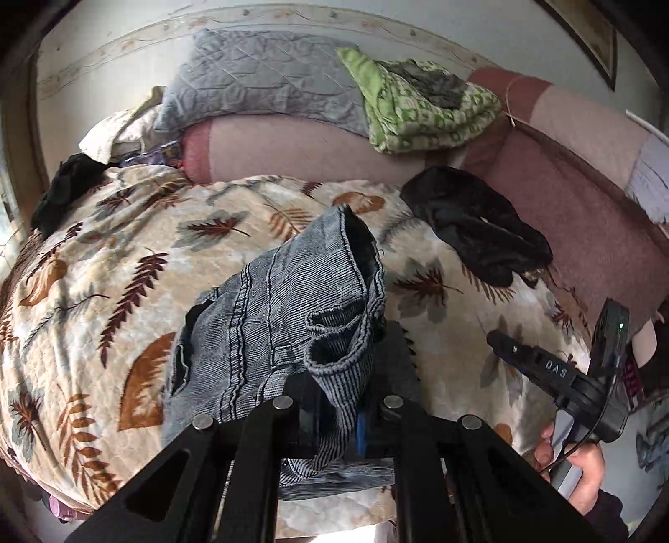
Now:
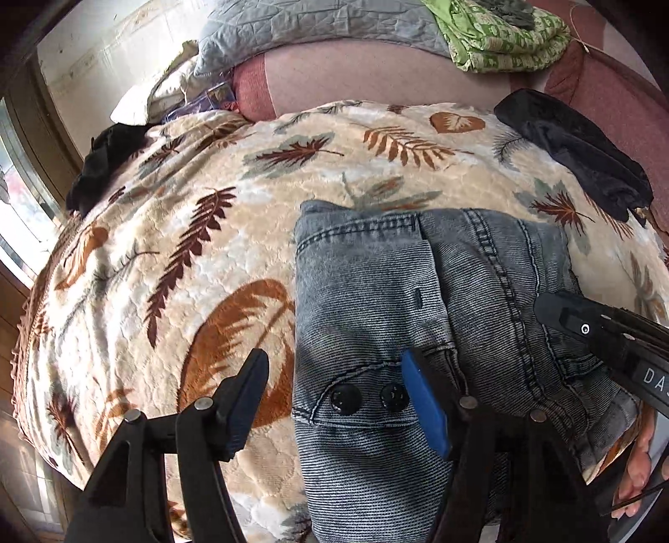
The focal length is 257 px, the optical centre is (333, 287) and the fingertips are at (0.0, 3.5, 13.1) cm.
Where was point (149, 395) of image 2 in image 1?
[100, 399]
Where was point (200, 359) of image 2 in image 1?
[136, 379]
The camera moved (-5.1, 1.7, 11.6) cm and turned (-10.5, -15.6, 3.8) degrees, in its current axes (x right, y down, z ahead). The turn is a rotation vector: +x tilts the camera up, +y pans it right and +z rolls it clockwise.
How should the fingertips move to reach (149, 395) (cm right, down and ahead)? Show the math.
Same point in image 1: (100, 399)
Lens distortion: too large to triangulate
Depth by eye ≈ 15.8 cm
Right of the camera ≈ -15.3 cm
Down from the camera ≈ 8.9 cm
From the fingertips = (right, down, depth) - fingertips = (-15.3, 8.9, 15.8) - (0.0, 3.5, 13.1) = (-15.3, 5.4, 2.7) cm
Would closing now pinch that exact spot? no
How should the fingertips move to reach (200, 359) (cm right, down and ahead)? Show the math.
Same point in image 1: (136, 379)
Lens distortion: too large to triangulate
Depth by eye ≈ 17.5 cm
Right of the camera ≈ -10.3 cm
Down from the camera ≈ 5.6 cm
From the fingertips = (right, down, depth) - fingertips = (-10.3, 5.6, 17.5) - (0.0, 3.5, 13.1) = (-10.3, 2.1, 4.4) cm
Would closing now pinch that exact spot? no
